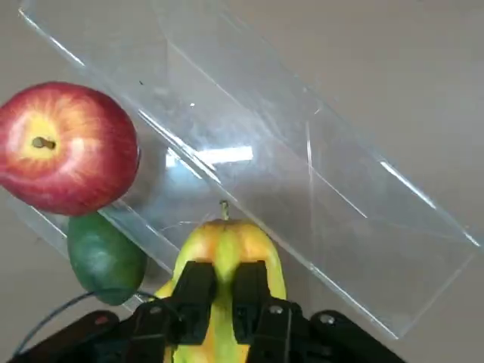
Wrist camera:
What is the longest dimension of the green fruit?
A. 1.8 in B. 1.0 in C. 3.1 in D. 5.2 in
C.
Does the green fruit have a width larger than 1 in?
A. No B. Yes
B.
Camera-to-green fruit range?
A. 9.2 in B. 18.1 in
A.
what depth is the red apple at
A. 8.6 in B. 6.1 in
B.
